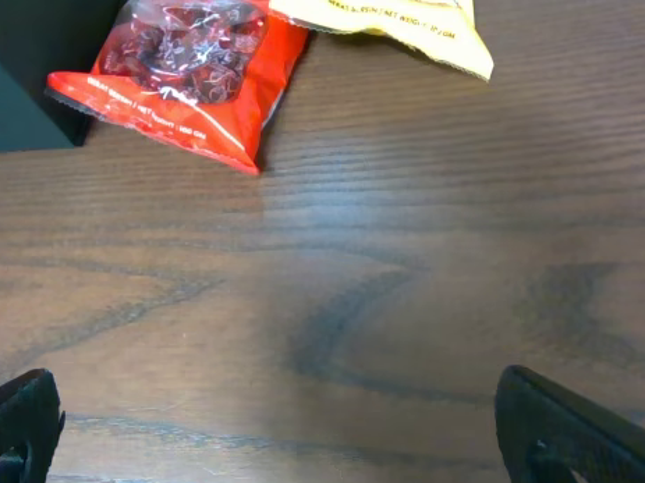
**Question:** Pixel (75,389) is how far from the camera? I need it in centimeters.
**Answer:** Approximately 17.9 cm.

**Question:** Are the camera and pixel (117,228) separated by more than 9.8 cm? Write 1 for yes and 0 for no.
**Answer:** 1

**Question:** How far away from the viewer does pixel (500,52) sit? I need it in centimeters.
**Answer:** Approximately 23.7 cm.

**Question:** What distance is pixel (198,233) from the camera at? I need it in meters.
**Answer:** Approximately 0.206 m.

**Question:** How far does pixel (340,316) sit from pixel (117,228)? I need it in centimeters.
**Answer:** Approximately 11.5 cm.

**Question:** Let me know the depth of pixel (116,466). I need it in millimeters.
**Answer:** Approximately 166 mm.

